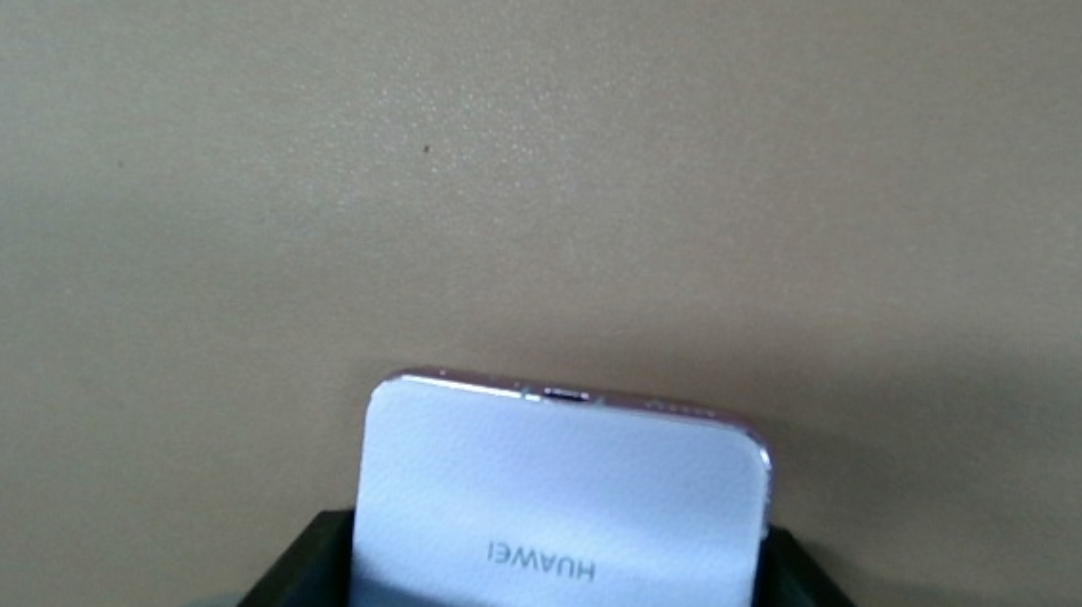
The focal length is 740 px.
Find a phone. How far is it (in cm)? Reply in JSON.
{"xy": [557, 543], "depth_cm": 13.1}
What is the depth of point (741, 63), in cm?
14.3
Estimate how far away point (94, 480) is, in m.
0.158
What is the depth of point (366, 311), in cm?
15.2
